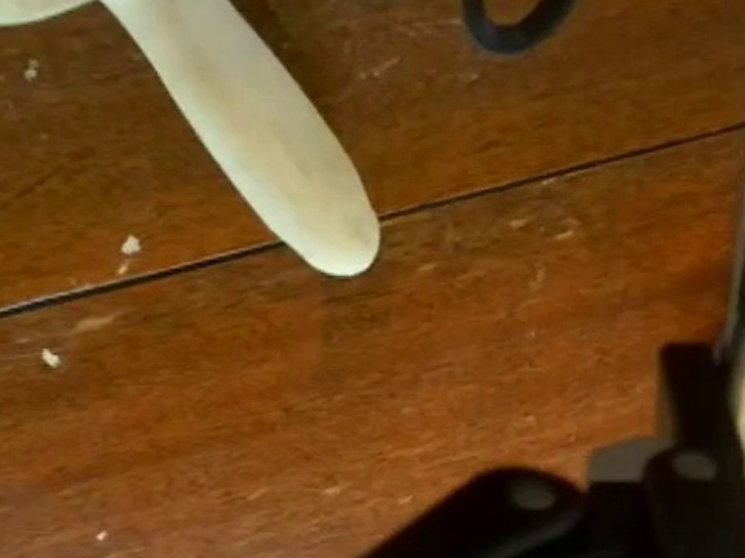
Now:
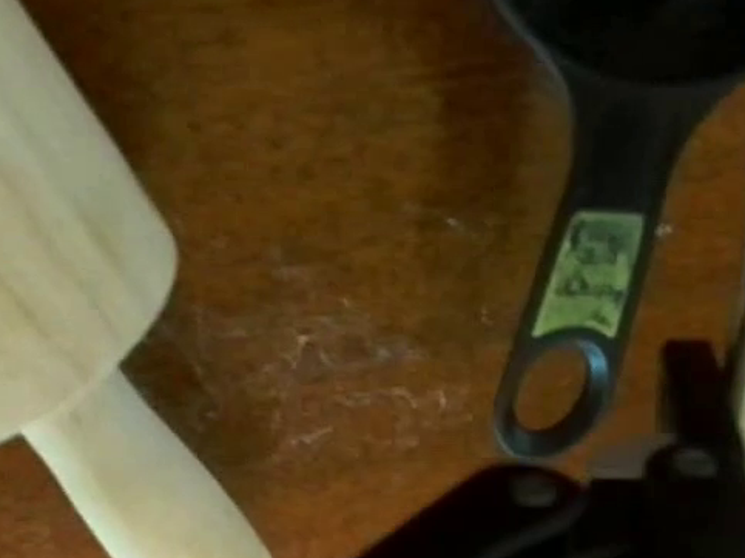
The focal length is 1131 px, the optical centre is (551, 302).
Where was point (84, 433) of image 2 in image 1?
[176, 15]
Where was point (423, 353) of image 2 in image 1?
out of view
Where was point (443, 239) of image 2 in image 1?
out of view
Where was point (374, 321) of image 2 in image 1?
out of view
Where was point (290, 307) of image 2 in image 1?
out of view
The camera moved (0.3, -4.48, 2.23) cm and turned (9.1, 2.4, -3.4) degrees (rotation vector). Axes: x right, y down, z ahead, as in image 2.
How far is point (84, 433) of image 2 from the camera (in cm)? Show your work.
Same point in image 1: (176, 15)
Lens distortion: small
With the camera's turn undone = (176, 15) rotated by (-9.1, -2.4, 3.4) degrees = (146, 175)
Shift in y = 175 - 433 = -258 px
Pixels from centre = 175 - 302 = -127 px
Depth = (focal length · move down - pixels from centre · move ahead) / shift = (1131 · (-4.48) - (-127) · 2.23) / (-258) = (-5066.88 - (-283.21)) / (-258) = -4783.67 / (-258) = 18.5 cm
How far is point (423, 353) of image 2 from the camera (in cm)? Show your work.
Same point in image 1: out of view, so can't triangulate
Depth by eye ≈ 24.7 cm
